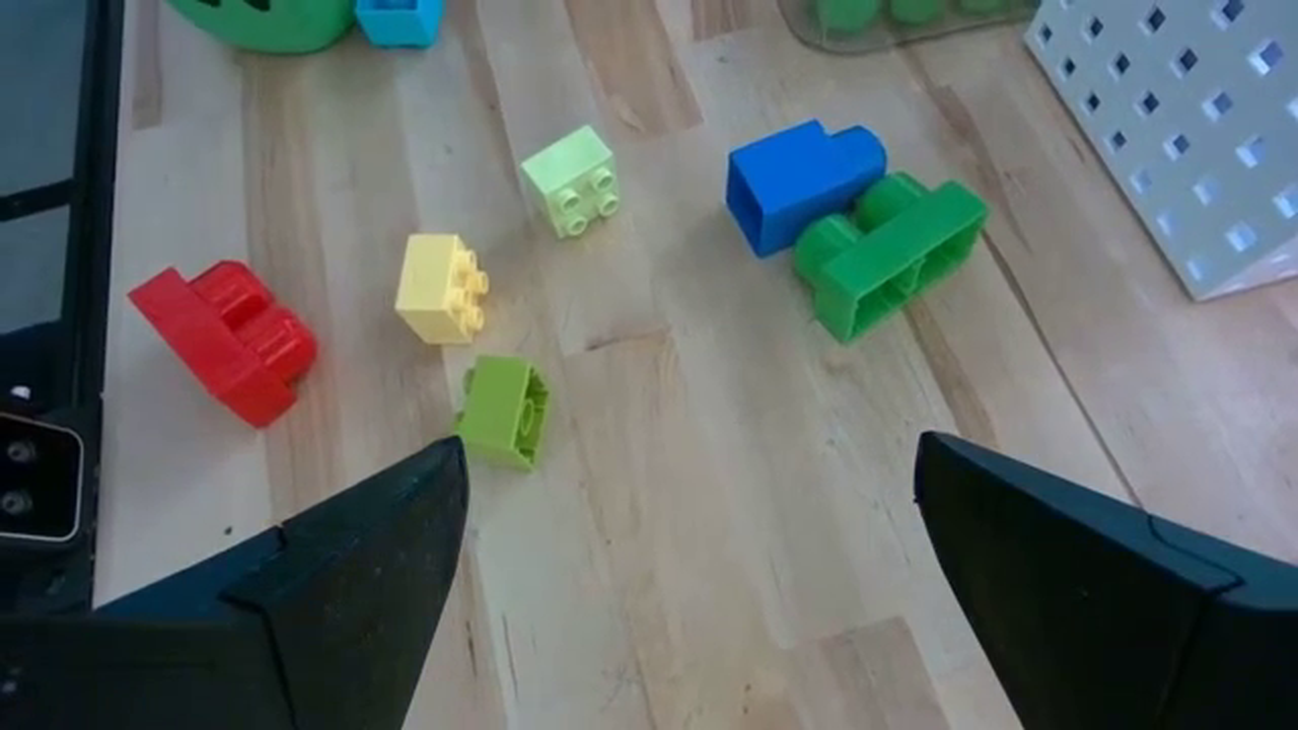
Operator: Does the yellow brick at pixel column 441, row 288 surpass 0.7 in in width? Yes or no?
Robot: yes
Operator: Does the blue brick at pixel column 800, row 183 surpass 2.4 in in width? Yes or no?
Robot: no
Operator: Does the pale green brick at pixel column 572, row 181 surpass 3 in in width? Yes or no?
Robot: no
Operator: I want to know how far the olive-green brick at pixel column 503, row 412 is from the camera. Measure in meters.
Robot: I'd estimate 0.220 m.
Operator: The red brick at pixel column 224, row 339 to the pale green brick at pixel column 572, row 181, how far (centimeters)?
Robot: 14.0 cm or so.
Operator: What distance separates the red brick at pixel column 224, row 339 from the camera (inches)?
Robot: It's about 9.4 in away.
